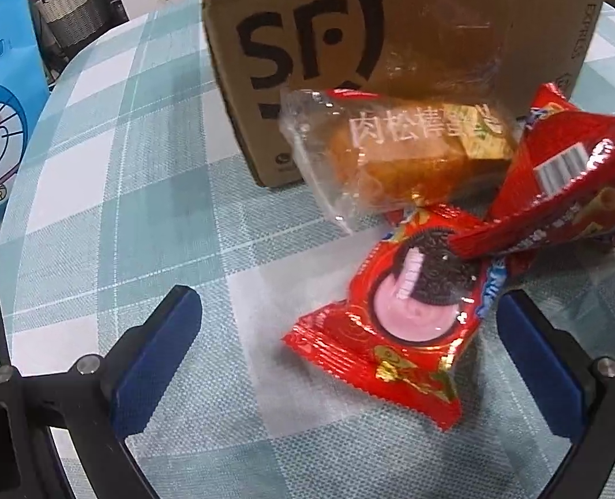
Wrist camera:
The z-distance from the camera to pixel (593,298) is sixteen centimetres.
The straight-line distance between pixel (366,138) and pixel (593,298) is seventeen centimetres.
Relative to the camera, pixel (603,42) sits at a depth of twenty-eight centimetres.
